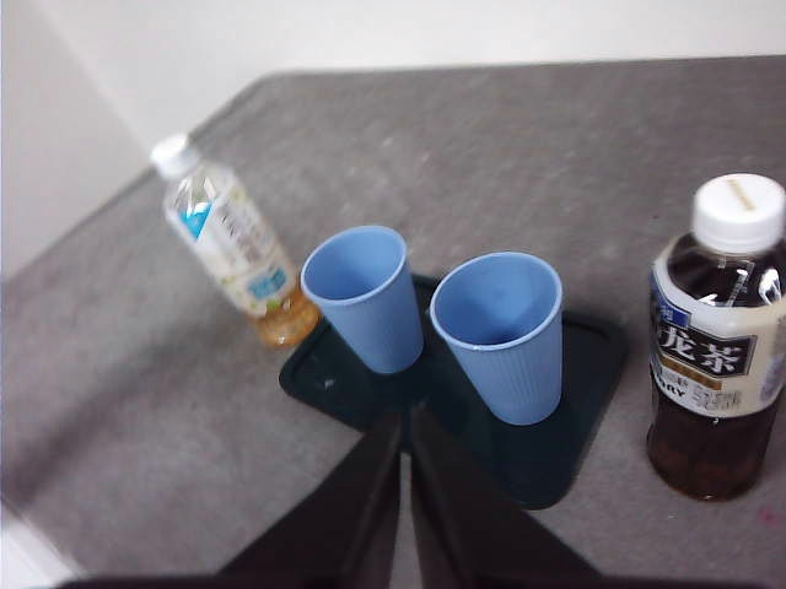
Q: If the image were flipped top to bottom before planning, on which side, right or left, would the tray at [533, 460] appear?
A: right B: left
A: A
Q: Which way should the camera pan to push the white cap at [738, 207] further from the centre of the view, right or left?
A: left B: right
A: A
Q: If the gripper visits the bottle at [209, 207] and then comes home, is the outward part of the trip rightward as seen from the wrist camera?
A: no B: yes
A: A
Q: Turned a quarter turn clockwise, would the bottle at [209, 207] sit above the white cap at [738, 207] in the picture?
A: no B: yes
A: B
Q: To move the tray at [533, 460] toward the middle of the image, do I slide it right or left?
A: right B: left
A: B
